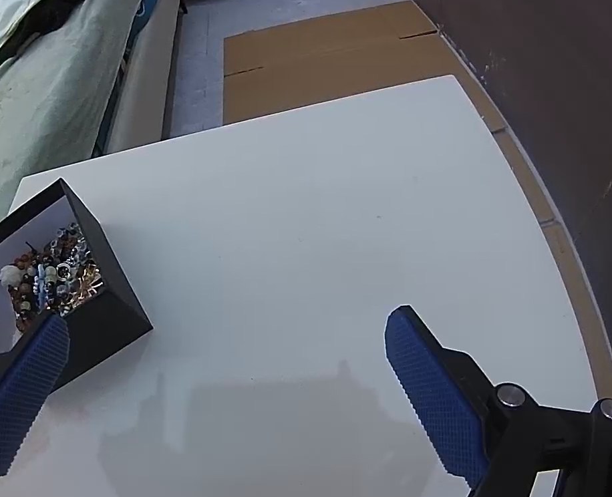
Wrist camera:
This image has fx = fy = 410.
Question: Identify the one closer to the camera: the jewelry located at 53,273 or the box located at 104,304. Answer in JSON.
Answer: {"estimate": "box"}

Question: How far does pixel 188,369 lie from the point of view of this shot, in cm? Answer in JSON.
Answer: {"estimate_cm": 23.8}

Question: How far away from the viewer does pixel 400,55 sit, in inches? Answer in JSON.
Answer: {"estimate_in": 42.0}

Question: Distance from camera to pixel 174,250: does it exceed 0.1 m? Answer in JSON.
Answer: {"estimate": true}

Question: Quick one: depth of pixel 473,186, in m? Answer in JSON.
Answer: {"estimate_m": 0.271}

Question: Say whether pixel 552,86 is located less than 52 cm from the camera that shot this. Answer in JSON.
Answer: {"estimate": false}

